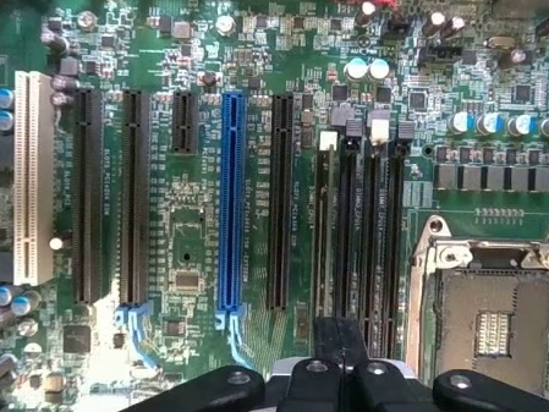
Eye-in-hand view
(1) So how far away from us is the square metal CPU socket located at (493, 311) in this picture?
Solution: Its depth is about 20.6 cm.
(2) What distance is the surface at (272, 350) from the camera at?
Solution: I'd say 20.9 cm.
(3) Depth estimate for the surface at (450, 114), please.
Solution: Estimated at 20.1 cm.
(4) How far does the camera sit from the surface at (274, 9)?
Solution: Roughly 20.1 cm from the viewpoint.
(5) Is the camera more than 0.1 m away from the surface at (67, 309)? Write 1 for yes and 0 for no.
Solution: 1
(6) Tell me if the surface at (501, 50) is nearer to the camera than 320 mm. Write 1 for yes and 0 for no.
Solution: 1
